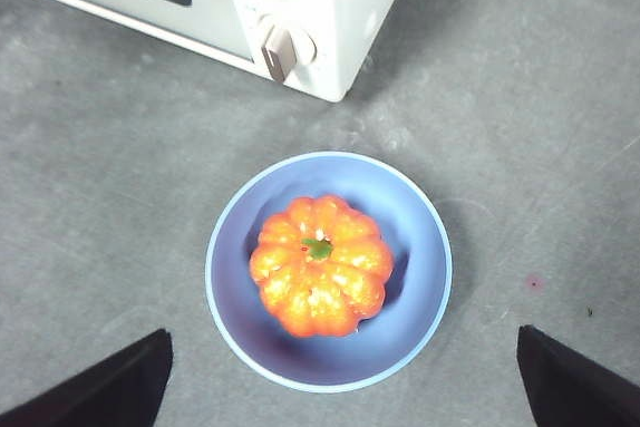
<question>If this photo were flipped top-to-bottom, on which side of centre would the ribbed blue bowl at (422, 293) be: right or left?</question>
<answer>right</answer>
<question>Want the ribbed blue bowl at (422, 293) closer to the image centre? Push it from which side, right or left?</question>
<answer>right</answer>
